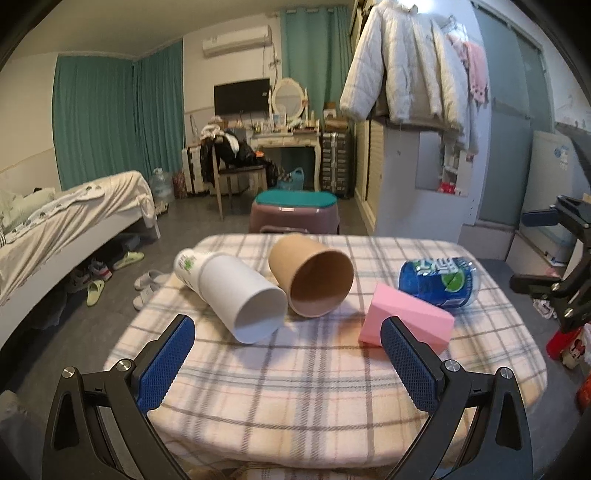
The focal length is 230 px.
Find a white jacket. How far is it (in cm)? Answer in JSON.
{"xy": [425, 85], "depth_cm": 68.4}
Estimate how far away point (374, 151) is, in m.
1.50
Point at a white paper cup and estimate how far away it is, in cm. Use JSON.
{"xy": [231, 279], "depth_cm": 23.9}
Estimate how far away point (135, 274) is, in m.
1.25
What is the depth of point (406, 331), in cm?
9.1
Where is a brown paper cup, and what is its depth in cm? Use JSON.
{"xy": [314, 274], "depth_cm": 31.9}
